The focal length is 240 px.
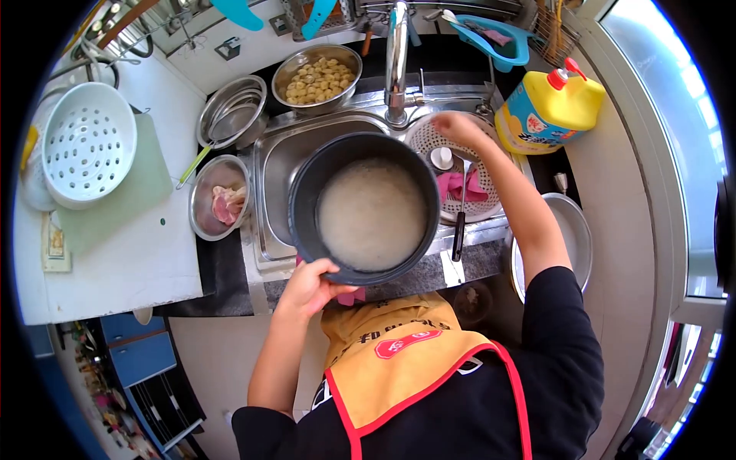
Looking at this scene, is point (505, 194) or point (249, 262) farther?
point (249, 262)

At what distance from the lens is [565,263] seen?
22.9 centimetres

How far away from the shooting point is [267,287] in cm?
53.4

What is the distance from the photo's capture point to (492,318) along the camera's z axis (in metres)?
1.114

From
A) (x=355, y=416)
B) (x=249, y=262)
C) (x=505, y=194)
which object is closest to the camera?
(x=355, y=416)

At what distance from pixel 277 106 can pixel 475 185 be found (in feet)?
2.178

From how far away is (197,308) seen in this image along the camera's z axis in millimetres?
525

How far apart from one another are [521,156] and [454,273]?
392 millimetres

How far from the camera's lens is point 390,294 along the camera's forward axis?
1.706ft

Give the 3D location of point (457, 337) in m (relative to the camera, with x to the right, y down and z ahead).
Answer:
(0.093, 0.116, 0.235)

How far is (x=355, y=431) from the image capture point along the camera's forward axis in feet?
0.496

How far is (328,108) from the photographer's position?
21.08 inches

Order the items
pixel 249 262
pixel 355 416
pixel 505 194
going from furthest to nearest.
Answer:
pixel 249 262
pixel 505 194
pixel 355 416

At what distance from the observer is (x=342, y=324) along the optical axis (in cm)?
50.7

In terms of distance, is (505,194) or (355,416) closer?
(355,416)

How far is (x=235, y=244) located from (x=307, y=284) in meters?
0.362

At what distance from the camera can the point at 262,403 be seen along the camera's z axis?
248 mm

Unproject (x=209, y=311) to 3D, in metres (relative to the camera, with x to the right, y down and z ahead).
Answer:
(-0.471, 0.223, 0.524)

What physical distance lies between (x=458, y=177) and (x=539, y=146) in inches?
9.68

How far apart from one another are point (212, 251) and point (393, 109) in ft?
1.989

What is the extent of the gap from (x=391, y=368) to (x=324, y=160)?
37.7cm

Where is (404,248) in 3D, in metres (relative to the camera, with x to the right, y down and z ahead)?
(0.056, 0.028, 0.439)
